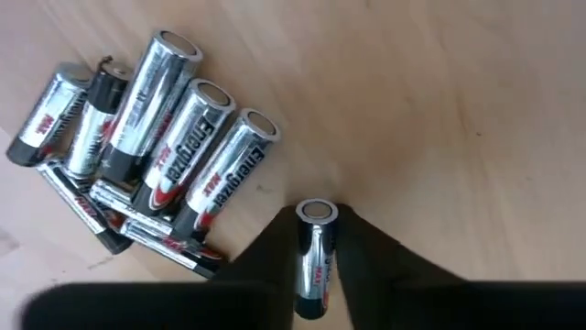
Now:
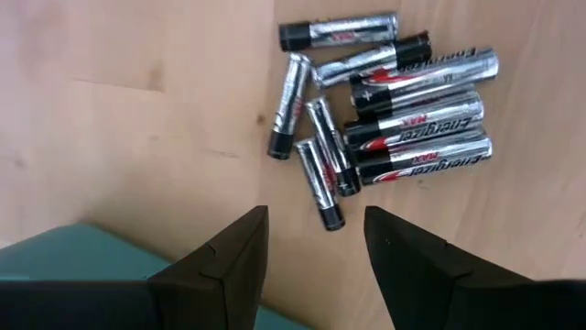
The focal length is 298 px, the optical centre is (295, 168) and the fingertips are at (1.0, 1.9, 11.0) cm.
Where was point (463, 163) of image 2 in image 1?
[252, 164]
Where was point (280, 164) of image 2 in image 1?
[131, 251]
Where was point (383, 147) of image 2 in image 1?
[171, 197]
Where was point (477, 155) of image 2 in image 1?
[252, 150]
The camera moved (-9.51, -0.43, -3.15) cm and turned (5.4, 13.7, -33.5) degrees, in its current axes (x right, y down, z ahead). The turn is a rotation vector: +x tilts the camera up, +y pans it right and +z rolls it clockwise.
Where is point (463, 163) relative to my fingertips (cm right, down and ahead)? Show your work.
Match in image 1: (252, 164)
Lens distortion: small
Corrected for the turn = (252, 164) rotated by (-5.4, -13.7, 33.5) degrees = (181, 146)
Shift in x = 181 - 463 = -282 px
Pixels from centre = 181 - 295 = -114 px
Depth = (focal length · move right - pixels from centre · move ahead) / shift = (298 · (-9.51) - (-114) · (-3.15)) / (-282) = (-2833.98 - 359.1) / (-282) = -3193.08 / (-282) = 11.3 cm
Right of the camera = (x - centre x) · depth / focal length = (463 - 295) · 11.3 / 298 = 6.4 cm
Down from the camera = (y - centre y) · depth / focal length = (163 - 168) · 11.3 / 298 = -0.2 cm
Offset = (right, down, depth) - fingertips = (6.4, -0.2, 11.3) - (1.0, 1.9, 11.0) = (5.4, -2.1, 0.3) cm
Between the fingers? no
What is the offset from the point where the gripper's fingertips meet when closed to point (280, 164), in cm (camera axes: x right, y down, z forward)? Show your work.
Match in image 1: (131, 251)
Lens distortion: small
Corrected for the turn = (131, 251) rotated by (-5.4, -13.7, 33.5) degrees = (-13, 148)
Shift in x = -13 - 280 = -293 px
Pixels from centre = -13 - 295 = -308 px
Depth = (focal length · move right - pixels from centre · move ahead) / shift = (298 · (-9.51) - (-308) · (-3.15)) / (-293) = (-2833.98 - 970.2) / (-293) = -3804.18 / (-293) = 13.0 cm
Right of the camera = (x - centre x) · depth / focal length = (280 - 295) · 13.0 / 298 = -0.7 cm
Down from the camera = (y - centre y) · depth / focal length = (164 - 168) · 13.0 / 298 = -0.2 cm
Offset = (right, down, depth) - fingertips = (-0.7, -0.2, 13.0) - (1.0, 1.9, 11.0) = (-1.7, -2.1, 2.0) cm
Between the fingers? no
